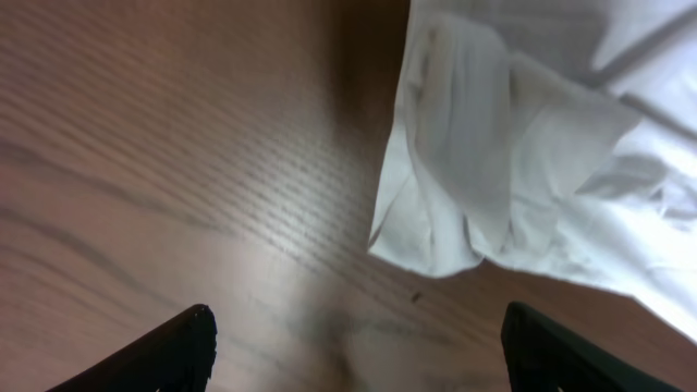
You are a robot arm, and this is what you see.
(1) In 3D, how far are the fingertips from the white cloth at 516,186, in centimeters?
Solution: Looks like 12.9 cm.
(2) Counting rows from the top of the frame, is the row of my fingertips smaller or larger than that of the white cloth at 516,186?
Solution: The row number is larger for the fingertips.
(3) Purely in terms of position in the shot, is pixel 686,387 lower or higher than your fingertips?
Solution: Pixel 686,387 is lower in the shot.
